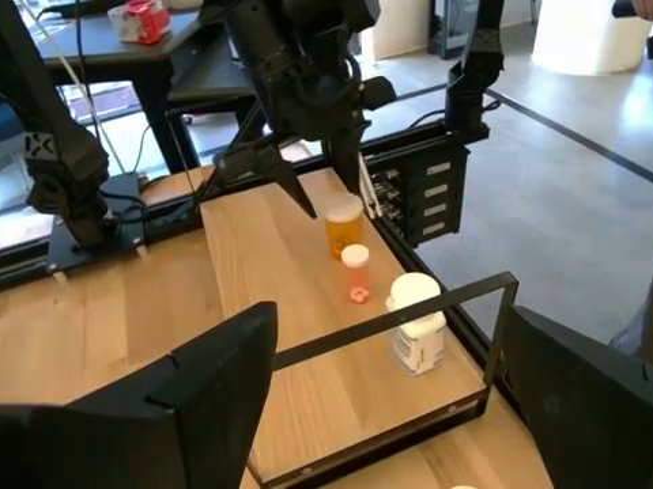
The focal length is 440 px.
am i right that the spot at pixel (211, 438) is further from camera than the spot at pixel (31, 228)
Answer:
Nope
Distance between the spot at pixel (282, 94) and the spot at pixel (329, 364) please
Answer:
Around 249 millimetres
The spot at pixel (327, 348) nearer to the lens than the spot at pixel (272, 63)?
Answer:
Yep
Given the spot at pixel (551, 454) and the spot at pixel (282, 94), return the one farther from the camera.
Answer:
The spot at pixel (282, 94)
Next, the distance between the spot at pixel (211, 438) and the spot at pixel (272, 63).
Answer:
Around 371 millimetres
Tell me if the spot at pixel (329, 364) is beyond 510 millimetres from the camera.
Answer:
Nope
